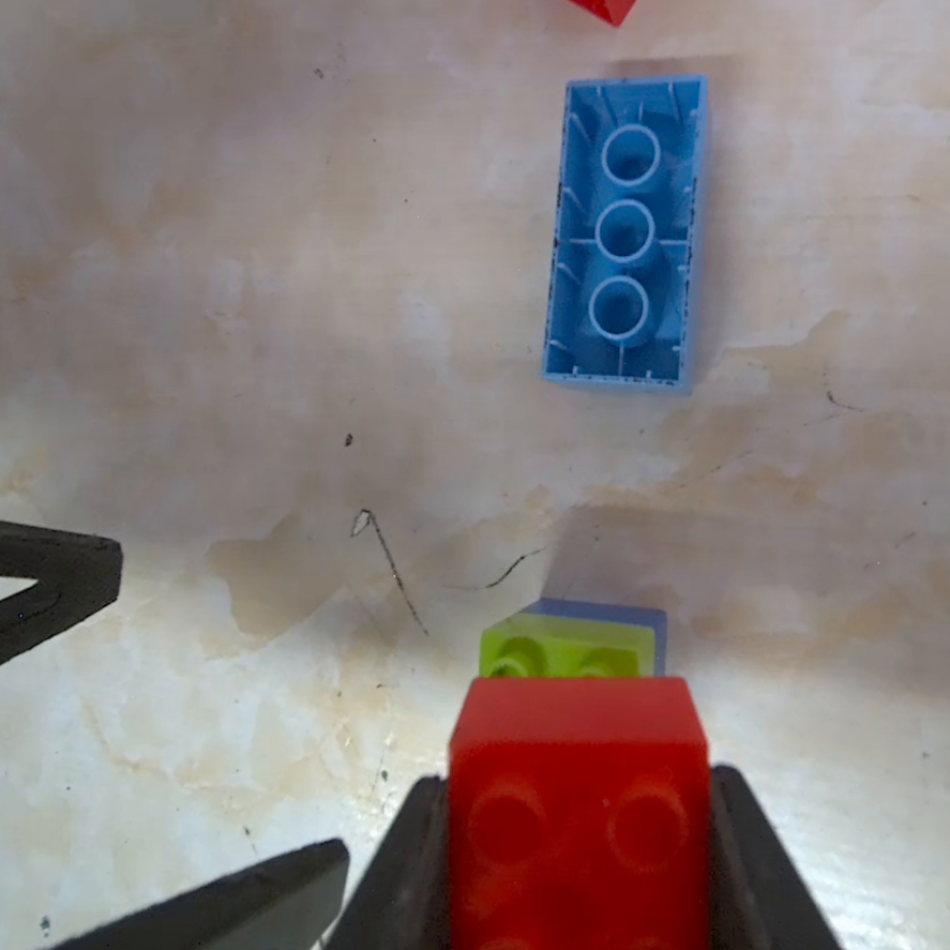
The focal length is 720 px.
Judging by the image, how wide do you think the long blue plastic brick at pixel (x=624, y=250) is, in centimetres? About 3.3 cm
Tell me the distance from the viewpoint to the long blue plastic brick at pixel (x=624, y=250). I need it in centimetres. About 16.7 cm
